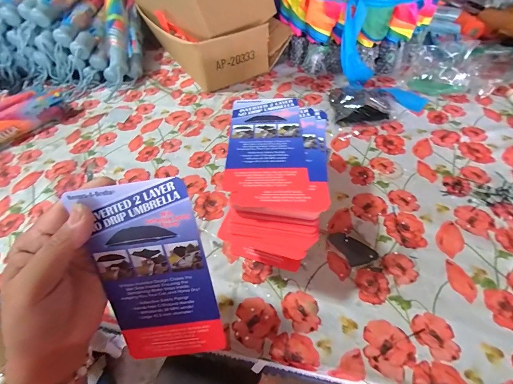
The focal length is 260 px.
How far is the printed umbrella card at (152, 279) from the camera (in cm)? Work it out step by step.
Endpoints: (121, 184), (165, 356)
Real span ≈ 14.4 cm
Span in pixels = √((165 − 121)² + (356 − 184)²) = 178 px
Depth = focal length × real span / span in pixels = 260 × 14.4 / 178 = 21.0 cm
